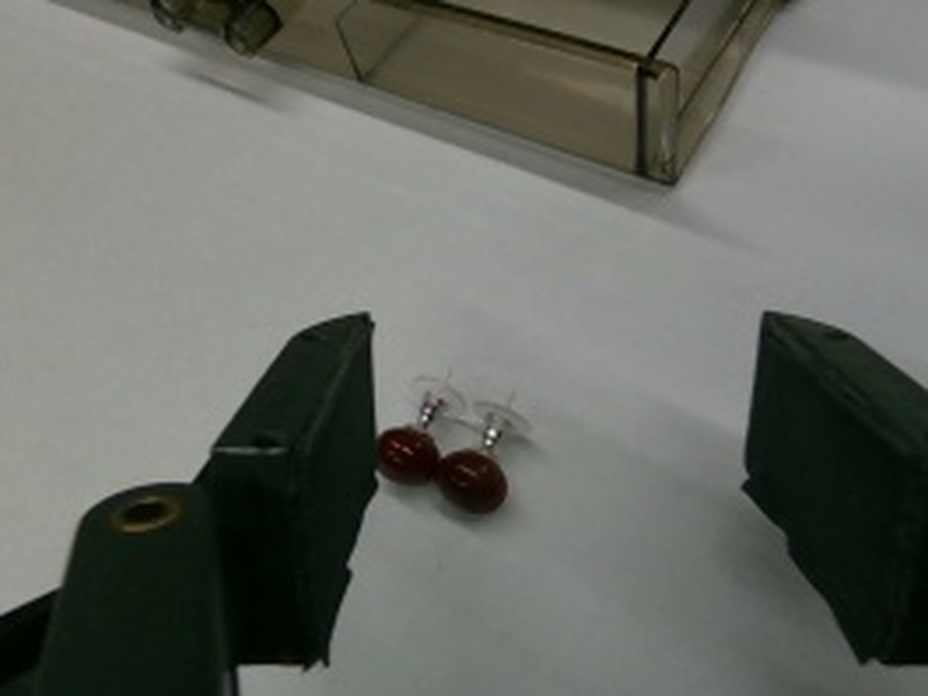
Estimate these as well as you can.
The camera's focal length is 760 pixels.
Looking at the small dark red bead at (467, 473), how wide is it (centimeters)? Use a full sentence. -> A gripper closing on the small dark red bead at (467, 473) needs an opening of about 1.0 centimeters.
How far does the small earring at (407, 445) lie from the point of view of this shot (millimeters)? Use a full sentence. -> From where the picture was taken, the small earring at (407, 445) is about 122 millimeters away.
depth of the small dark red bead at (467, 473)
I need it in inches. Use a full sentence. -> From where the picture was taken, the small dark red bead at (467, 473) is about 4.7 inches away.
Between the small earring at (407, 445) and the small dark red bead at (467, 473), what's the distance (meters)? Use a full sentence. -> The actual distance between the small earring at (407, 445) and the small dark red bead at (467, 473) is close to 0.011 meters.
